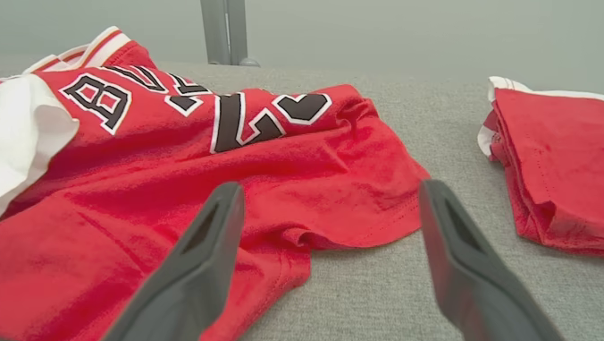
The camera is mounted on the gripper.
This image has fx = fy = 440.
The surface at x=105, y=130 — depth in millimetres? 247
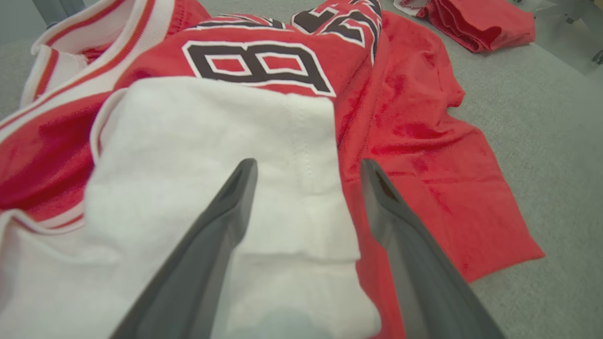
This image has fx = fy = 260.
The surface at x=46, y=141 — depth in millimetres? 87
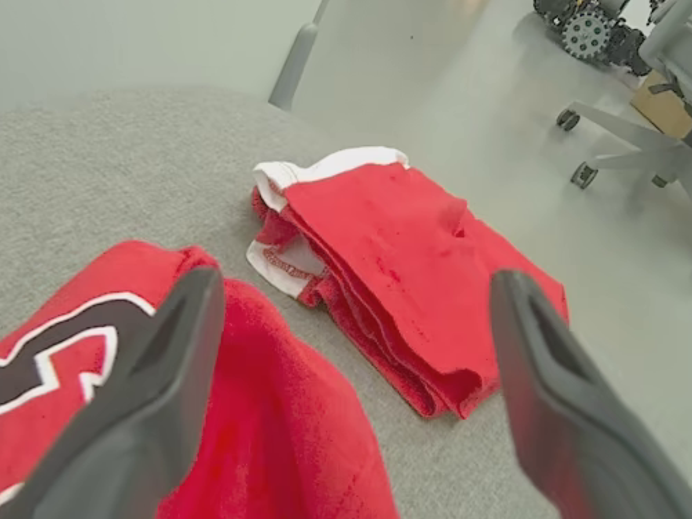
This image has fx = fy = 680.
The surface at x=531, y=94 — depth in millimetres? 1961
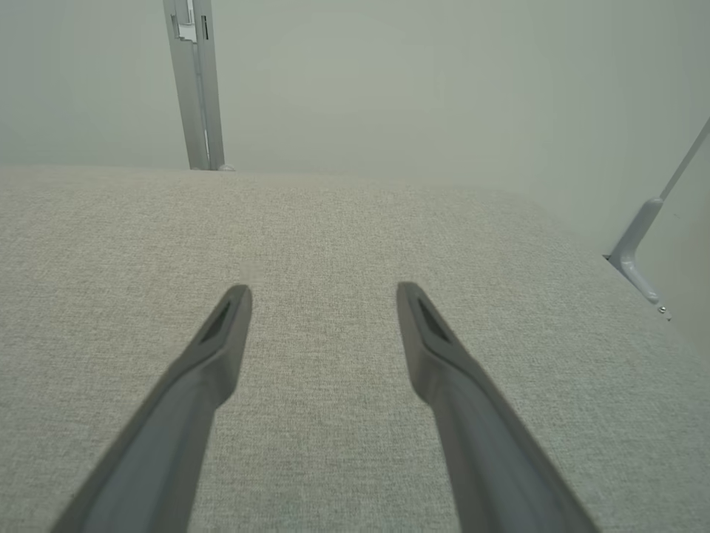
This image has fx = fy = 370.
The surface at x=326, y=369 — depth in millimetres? 217
